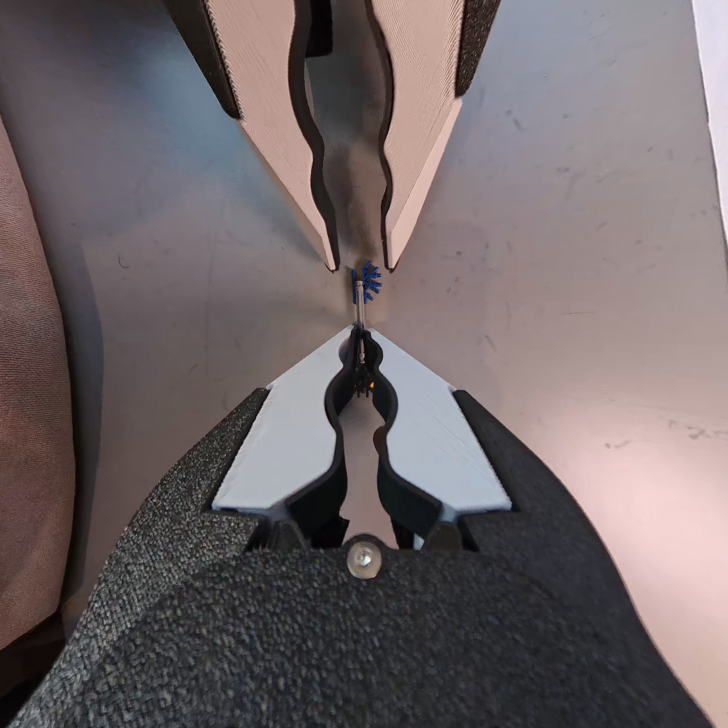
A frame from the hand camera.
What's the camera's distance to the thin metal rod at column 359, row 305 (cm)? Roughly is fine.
Approximately 15 centimeters
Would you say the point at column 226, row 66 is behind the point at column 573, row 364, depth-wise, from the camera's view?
No
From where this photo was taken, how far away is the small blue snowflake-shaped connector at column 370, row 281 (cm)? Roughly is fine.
Approximately 15 centimeters
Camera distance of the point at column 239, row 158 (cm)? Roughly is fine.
Approximately 16 centimeters
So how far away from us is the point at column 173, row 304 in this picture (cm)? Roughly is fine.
Approximately 16 centimeters
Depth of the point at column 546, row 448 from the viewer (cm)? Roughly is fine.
Approximately 16 centimeters
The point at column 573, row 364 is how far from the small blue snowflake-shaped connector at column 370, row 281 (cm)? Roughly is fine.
Approximately 11 centimeters
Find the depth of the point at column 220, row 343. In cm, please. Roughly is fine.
Approximately 16 centimeters
